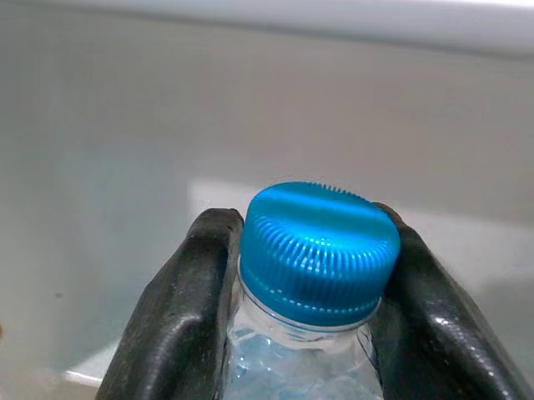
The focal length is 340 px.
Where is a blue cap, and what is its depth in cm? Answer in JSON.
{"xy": [319, 246], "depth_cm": 5.9}
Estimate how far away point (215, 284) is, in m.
0.06
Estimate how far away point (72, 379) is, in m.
0.18
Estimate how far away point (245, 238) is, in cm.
6.7
